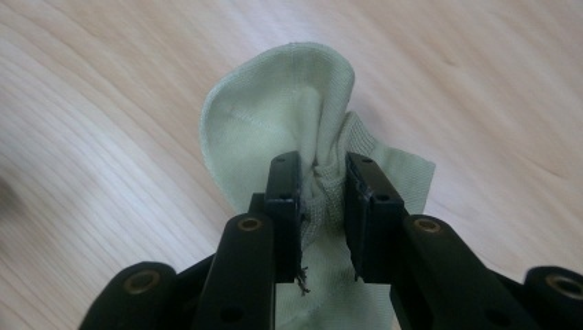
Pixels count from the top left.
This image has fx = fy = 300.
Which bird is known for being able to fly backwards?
The hummingbird
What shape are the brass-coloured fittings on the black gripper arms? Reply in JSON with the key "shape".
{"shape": "round"}
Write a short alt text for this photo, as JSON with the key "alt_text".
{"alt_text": "A black gripper pinching a pale green sock on a light wood-grain surface."}
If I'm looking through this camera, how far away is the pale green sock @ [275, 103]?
4.6 inches
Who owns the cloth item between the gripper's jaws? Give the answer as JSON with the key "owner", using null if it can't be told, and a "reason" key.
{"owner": null, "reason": "The photo doesn't show who the item belongs to."}
